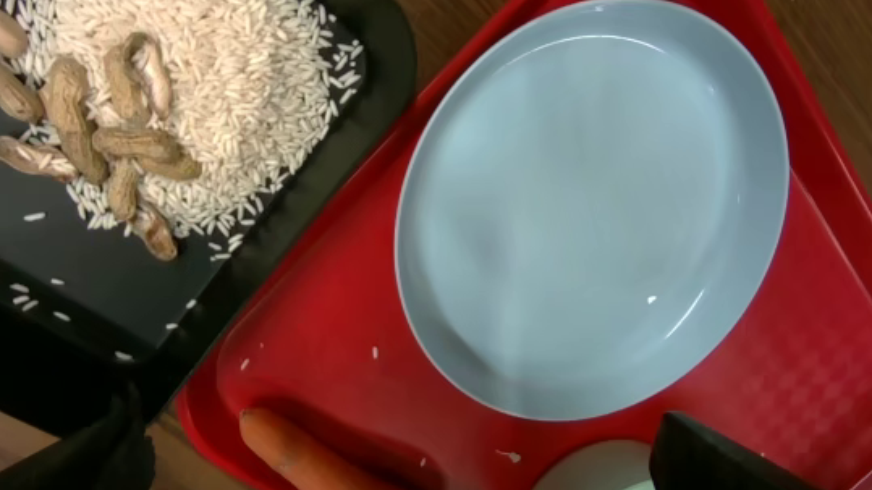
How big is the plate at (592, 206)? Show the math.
True size: about 18.8 cm
Edge pixels: (468, 394), (715, 22)
Apparent size = sqrt((715 - 468)^2 + (394 - 22)^2) = 447 px
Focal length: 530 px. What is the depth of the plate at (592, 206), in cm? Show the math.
Depth = focal length * true size / apparent size = 530 * 18.8 / 447 = 22.3 cm
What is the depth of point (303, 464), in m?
0.231
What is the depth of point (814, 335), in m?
0.298
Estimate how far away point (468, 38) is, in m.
0.210
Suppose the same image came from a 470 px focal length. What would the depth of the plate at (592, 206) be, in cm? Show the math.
Depth = focal length * true size / apparent size = 470 * 18.8 / 447 = 19.8 cm
